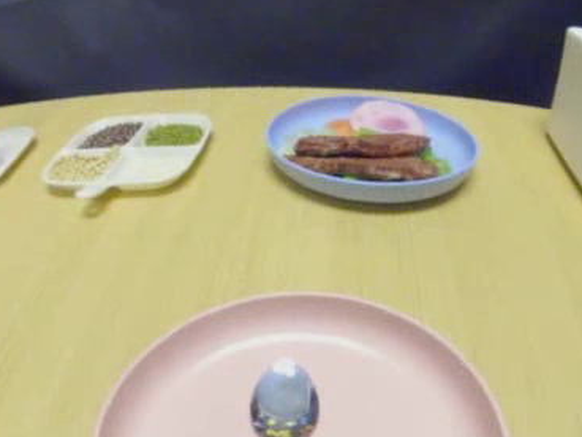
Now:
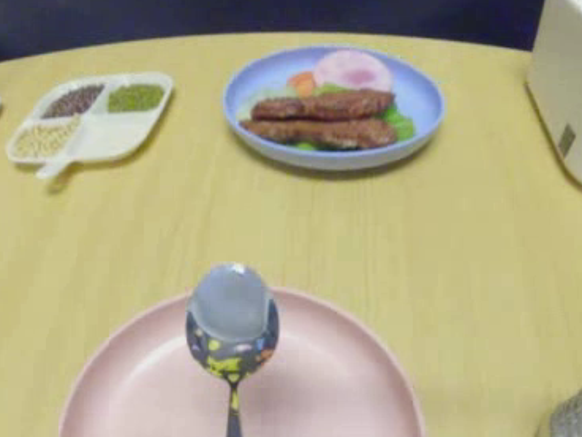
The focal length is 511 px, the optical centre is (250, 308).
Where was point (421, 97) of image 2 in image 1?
[454, 141]
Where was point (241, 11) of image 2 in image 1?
[273, 68]
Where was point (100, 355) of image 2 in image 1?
[145, 358]
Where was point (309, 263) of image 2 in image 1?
[358, 285]
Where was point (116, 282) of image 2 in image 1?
[157, 297]
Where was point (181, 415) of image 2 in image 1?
[232, 427]
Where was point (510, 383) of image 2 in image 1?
[571, 395]
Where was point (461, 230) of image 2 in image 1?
[504, 257]
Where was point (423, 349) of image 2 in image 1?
[483, 363]
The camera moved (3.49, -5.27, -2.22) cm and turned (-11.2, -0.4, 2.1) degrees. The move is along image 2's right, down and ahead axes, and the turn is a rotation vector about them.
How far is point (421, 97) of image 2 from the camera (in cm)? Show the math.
In image 1: (454, 141)
Lens distortion: too large to triangulate
Depth ≈ 44.2 cm
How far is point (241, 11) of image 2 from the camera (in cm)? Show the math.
In image 1: (273, 68)
Lens distortion: too large to triangulate
Depth ≈ 63.1 cm
